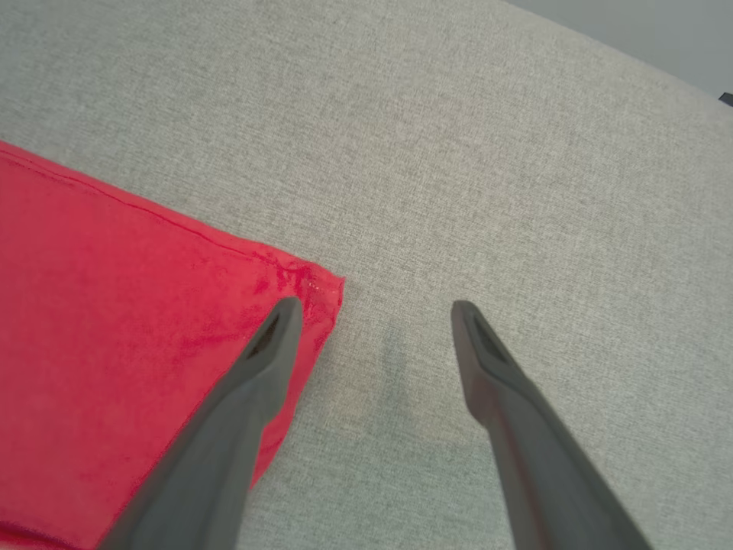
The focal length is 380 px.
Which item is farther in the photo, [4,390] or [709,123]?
[709,123]

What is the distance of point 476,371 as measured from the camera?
8.4 centimetres

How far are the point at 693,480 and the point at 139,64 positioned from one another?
37.3 centimetres

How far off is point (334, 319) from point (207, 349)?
6.0cm

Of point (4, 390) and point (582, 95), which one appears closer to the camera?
point (4, 390)

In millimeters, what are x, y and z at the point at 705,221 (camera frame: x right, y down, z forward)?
(212, -33, 231)

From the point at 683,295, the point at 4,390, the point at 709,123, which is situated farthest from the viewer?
the point at 709,123

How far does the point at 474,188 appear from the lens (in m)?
0.21

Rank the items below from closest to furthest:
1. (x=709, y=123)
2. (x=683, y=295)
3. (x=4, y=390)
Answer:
(x=4, y=390) < (x=683, y=295) < (x=709, y=123)

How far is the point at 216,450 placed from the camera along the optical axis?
60 mm

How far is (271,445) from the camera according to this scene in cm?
16.6

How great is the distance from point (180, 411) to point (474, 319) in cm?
14.1

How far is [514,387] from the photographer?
0.08m

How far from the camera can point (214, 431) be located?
0.06 m

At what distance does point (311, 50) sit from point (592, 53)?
18.6 cm

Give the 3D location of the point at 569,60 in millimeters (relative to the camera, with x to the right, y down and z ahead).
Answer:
(131, -138, 239)

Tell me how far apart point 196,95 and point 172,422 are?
162 millimetres

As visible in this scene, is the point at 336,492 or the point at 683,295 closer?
the point at 336,492

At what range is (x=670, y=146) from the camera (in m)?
0.24

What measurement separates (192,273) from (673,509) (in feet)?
0.91

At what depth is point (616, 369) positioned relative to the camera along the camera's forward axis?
0.20 metres

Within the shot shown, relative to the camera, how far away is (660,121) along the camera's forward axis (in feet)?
0.79

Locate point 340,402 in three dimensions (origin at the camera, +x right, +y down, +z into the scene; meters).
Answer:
(-0.012, 0.061, 0.179)
